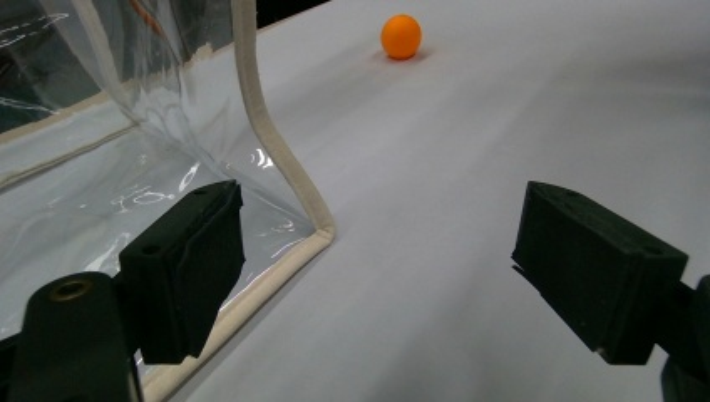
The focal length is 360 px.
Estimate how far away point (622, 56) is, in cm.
32.4
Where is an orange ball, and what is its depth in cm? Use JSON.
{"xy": [401, 36], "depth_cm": 34.7}
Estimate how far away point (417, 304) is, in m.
0.158
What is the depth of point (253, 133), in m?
0.177
